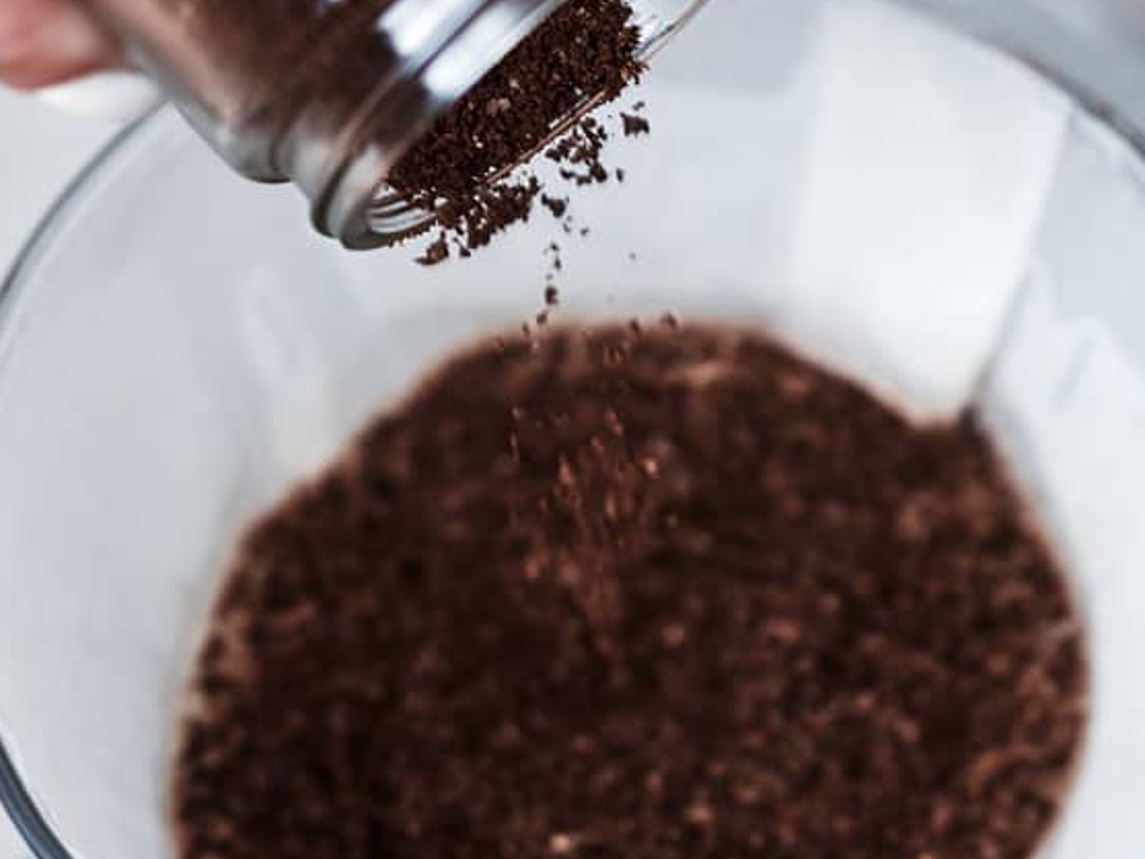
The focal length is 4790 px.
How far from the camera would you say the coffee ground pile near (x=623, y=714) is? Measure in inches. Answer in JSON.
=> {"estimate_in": 19.5}
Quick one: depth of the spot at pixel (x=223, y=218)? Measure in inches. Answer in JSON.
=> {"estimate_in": 19.1}
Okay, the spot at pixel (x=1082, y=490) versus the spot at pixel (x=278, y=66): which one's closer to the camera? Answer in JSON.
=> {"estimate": "spot at pixel (x=278, y=66)"}
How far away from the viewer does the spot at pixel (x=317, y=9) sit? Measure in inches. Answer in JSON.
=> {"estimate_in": 15.5}
